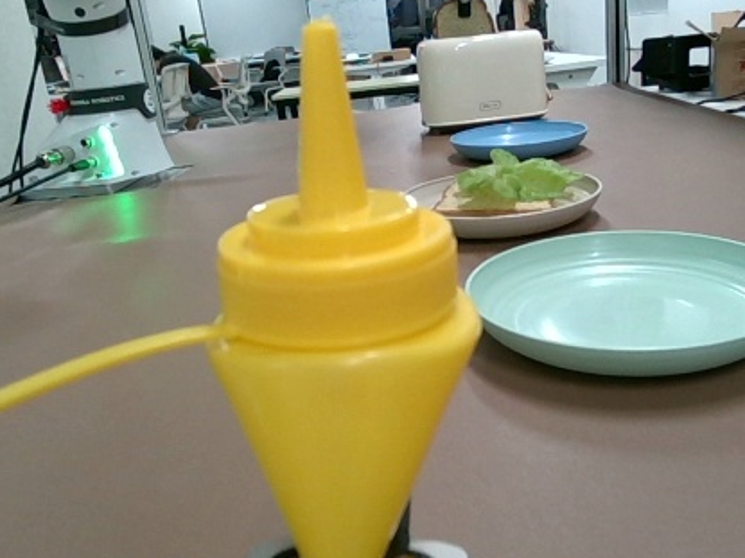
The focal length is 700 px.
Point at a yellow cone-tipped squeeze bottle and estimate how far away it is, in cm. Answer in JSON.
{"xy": [349, 322], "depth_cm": 9.4}
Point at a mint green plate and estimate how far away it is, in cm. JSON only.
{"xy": [623, 304], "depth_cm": 43.8}
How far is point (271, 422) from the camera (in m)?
0.10
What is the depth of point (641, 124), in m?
1.13
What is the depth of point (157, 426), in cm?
36.2
